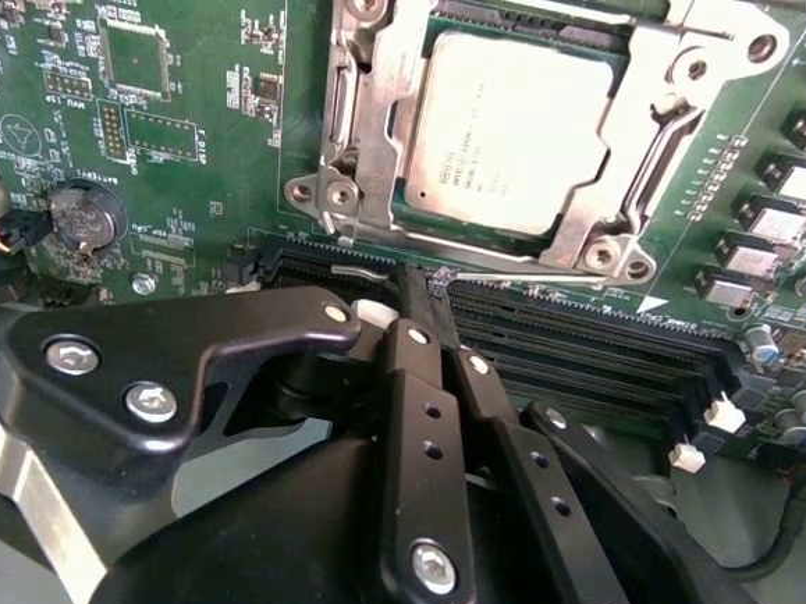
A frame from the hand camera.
- grip width for the silver-grey square cpu at (511,132): 4 cm
- measured depth of the thin silvery cpu cover at (365,132): 13 cm
- direct distance the thin silvery cpu cover at (365,132)–the silver-grey square cpu at (511,132): 3 cm
